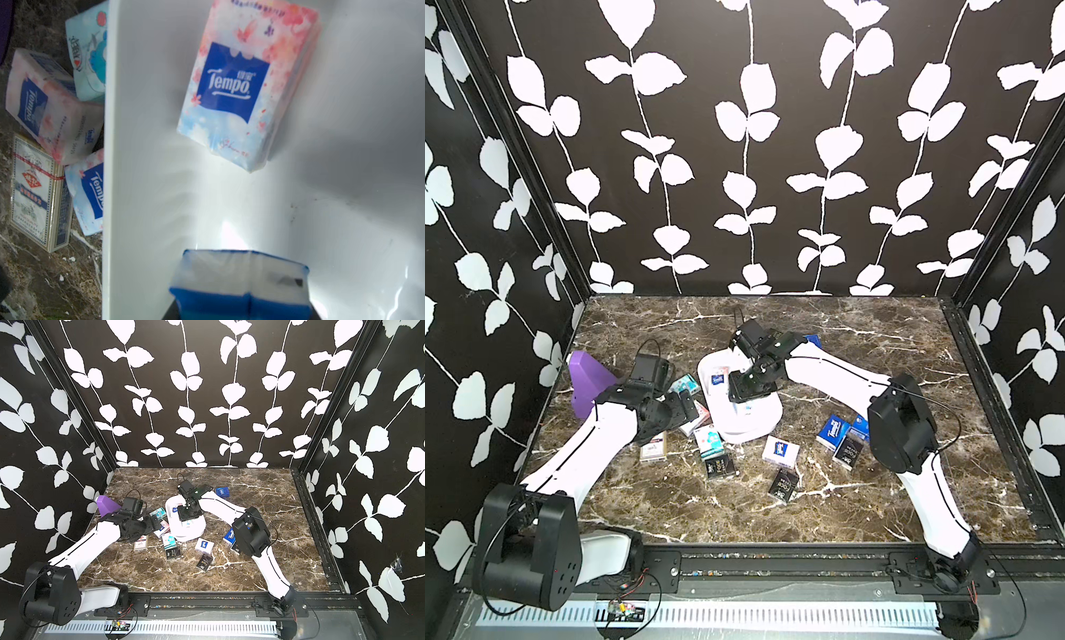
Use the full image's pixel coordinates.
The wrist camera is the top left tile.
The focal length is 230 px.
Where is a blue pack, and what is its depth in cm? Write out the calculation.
Pixel: (243, 288)
Edges: (177, 307), (311, 307)
Size in the image = 311 − 177 = 134 px
Physical size ≈ 3.9 cm
Depth = focal length × physical size ÷ size in the image = 230 × 3.9 ÷ 134 = 6.7 cm
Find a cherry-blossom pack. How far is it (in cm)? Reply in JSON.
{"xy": [243, 78], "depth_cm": 10.9}
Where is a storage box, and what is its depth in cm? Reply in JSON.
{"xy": [410, 167], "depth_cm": 11.9}
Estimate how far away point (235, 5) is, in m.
0.11
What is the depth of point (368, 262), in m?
0.13
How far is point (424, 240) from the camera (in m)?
0.12
